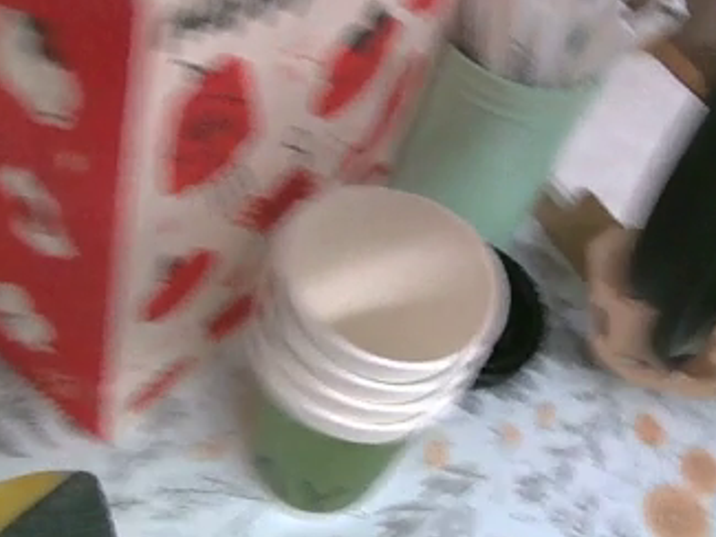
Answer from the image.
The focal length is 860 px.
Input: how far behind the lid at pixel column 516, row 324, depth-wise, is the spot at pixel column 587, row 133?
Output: My estimate is 4.7 in.
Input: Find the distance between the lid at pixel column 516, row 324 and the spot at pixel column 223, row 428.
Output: Around 6.9 in.
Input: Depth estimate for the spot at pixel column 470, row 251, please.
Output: Its depth is about 13.7 in.
